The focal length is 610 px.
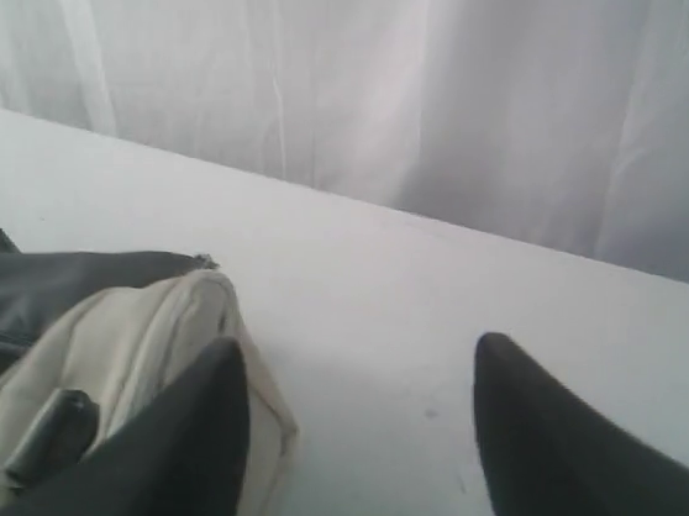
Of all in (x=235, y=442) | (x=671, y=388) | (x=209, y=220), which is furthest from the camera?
(x=209, y=220)

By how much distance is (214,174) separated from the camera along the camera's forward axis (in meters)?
0.927

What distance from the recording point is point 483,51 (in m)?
0.724

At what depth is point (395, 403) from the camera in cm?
55.8

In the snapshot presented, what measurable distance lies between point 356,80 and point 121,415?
620 mm

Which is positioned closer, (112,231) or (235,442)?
(235,442)

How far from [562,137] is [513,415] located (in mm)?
713

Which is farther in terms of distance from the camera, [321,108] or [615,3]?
[321,108]

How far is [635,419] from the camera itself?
555 millimetres

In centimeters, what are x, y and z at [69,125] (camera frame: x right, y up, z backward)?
(-49.2, 23.8, -109.0)

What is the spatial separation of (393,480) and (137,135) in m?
0.775

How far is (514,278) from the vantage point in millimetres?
736

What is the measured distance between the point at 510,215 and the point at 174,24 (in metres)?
0.558

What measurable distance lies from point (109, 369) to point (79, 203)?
566mm

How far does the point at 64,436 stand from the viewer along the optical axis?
29.0 cm

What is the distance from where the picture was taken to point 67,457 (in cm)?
28.9

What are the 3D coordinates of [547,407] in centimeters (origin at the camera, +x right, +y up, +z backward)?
(2.9, -2.1, -8.8)

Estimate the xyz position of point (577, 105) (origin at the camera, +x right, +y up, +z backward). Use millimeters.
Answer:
(277, 181, -716)

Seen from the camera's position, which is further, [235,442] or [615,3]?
[615,3]

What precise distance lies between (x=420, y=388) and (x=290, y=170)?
18.59 inches

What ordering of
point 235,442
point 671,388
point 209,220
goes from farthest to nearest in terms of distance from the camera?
point 209,220
point 671,388
point 235,442

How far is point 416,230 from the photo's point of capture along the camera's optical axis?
823 mm

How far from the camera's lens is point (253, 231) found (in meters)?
0.793
